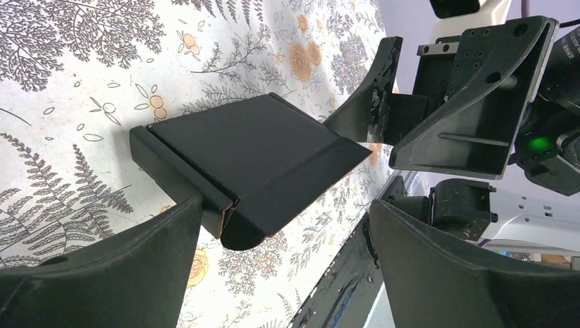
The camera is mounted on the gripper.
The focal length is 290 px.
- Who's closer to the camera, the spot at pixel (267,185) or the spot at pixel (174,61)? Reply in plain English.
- Pretty sure it's the spot at pixel (267,185).
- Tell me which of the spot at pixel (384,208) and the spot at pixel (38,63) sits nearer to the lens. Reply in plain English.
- That's the spot at pixel (384,208).
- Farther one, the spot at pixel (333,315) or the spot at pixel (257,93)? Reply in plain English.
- I'd go with the spot at pixel (333,315).
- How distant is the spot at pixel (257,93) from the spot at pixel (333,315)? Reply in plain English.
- About 10.6 inches, straight-line.
